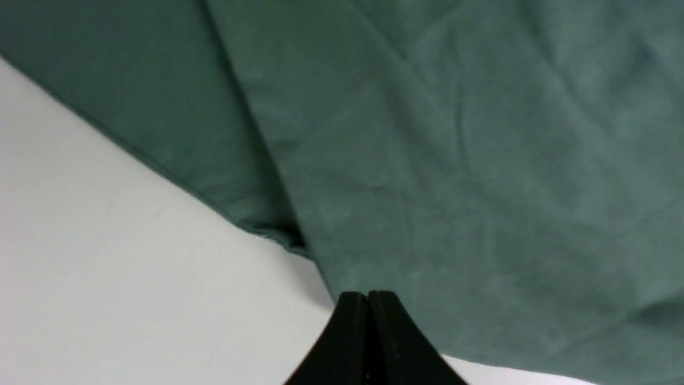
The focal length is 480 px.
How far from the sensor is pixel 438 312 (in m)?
0.224

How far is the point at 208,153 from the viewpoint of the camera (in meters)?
0.215

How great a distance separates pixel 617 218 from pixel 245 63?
0.620 feet

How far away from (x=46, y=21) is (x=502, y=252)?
22.6 centimetres

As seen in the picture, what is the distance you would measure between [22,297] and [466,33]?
0.745 ft

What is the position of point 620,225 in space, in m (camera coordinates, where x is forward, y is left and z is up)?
(0.235, -0.129, -0.012)

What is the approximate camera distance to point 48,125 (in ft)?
0.685

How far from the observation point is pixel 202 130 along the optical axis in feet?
0.704

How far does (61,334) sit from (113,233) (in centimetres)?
4.8

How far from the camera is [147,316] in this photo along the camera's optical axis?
213 mm

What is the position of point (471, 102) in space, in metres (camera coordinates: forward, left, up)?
(0.226, -0.055, 0.046)

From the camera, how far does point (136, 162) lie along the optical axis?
0.213 meters

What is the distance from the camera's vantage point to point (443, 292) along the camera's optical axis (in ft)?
0.735

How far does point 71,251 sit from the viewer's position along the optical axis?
0.210 meters

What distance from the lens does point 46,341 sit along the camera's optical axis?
0.208m

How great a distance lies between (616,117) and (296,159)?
15.4 cm

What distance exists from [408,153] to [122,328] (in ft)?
0.485

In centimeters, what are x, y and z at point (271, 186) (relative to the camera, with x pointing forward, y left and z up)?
(21.7, 3.6, 0.7)
